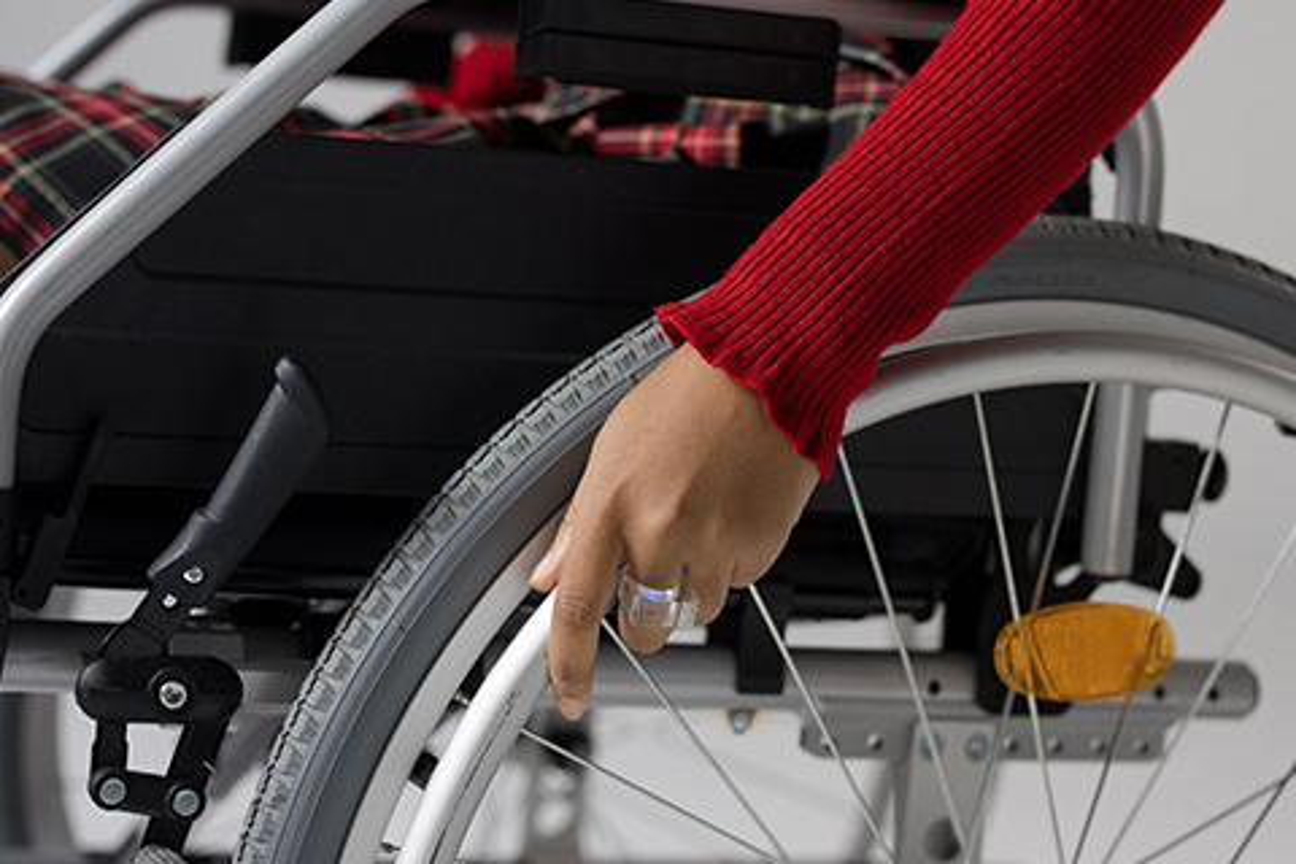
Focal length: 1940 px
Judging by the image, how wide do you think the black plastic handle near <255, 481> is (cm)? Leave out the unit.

2.5

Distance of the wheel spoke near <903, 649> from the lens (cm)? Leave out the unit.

81.7

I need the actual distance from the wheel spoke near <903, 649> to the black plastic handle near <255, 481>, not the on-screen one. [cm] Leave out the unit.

28.0

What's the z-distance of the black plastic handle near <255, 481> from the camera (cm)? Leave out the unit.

73.2

